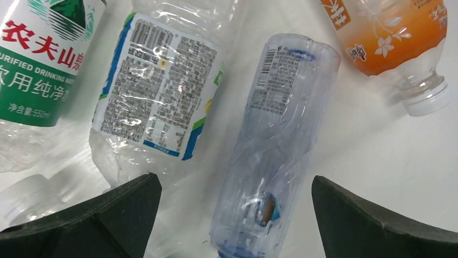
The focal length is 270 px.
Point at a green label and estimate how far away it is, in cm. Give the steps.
Location: (24, 87)
Opposite edges: (3, 119), (28, 58)
Apparent size = √((28 - 3)² + (119 - 58)²) = 66 px
True size ≈ 3.7 cm
Distance = focal length × true size / apparent size = 270 × 3.7 / 66 = 15.1 cm
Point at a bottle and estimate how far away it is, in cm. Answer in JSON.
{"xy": [298, 67], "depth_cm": 17.0}
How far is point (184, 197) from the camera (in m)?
0.222
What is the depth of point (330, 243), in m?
0.117
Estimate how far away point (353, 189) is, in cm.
23.7
